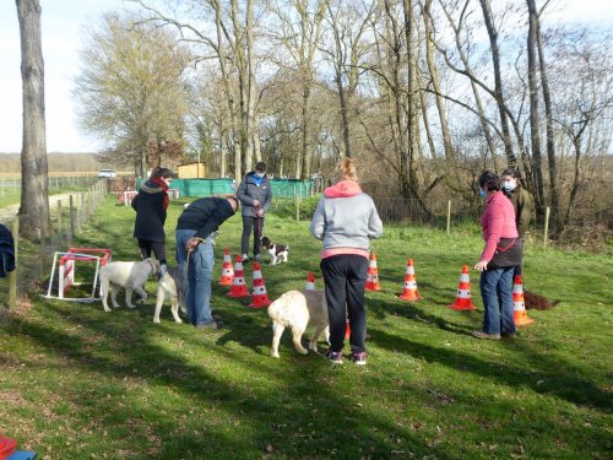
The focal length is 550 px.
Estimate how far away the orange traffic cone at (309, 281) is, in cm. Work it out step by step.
Endpoints: (309, 271), (309, 289)
Physical size ≈ 21.4 cm
Size in the image = 289 − 271 = 18 px
Depth = focal length × physical size / size in the image = 550 × 21.4 / 18 = 653.9 cm
